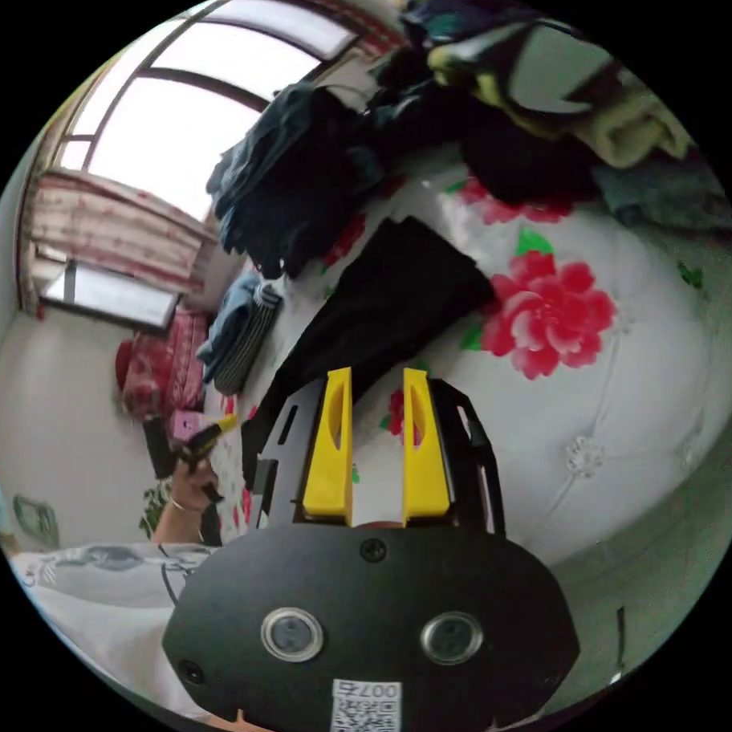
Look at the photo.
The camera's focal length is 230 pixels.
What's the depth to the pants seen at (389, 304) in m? 0.310 m.
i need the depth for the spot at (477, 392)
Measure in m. 0.225 m.
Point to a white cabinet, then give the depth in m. I can't answer that: there isn't a white cabinet in the photo.
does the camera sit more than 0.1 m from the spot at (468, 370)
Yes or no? Yes.
